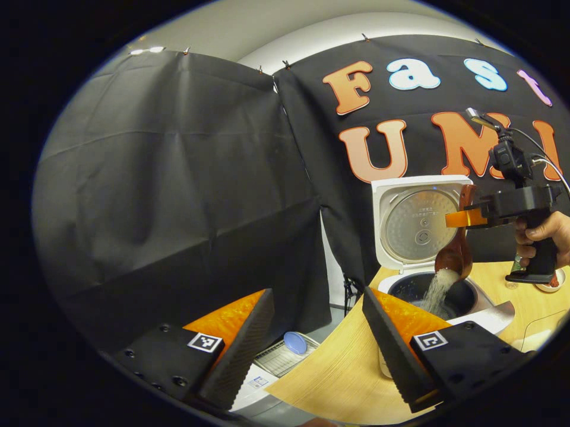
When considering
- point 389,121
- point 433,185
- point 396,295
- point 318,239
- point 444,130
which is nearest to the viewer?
point 433,185

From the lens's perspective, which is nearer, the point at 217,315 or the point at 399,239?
the point at 217,315

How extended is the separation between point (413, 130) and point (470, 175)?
305 millimetres

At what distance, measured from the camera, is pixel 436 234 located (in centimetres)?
33.0

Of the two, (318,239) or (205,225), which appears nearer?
(205,225)

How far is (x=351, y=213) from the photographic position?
1004 mm

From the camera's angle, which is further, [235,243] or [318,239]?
[318,239]

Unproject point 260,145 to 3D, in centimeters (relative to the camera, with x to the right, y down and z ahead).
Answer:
(-11.2, -33.7, 77.6)

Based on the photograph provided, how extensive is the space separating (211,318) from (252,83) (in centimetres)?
116.3

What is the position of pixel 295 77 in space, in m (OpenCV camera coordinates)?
(0.026, -0.963, 0.901)

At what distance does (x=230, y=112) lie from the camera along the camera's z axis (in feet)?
2.225

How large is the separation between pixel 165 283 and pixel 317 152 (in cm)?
94.4

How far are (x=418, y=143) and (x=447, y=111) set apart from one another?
213mm

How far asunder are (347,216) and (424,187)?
72.1 centimetres

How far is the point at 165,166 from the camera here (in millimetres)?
452

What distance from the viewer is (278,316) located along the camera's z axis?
848 mm

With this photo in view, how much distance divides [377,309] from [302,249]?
84.8cm

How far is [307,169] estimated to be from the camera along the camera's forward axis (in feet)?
3.316

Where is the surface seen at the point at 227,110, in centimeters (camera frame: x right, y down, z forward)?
(-26.0, -48.9, 67.0)

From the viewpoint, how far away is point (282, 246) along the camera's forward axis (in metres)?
0.801

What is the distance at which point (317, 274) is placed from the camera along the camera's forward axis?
107.7cm

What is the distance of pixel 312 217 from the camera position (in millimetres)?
994

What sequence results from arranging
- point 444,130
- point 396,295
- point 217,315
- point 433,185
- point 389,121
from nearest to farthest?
point 217,315, point 433,185, point 396,295, point 444,130, point 389,121
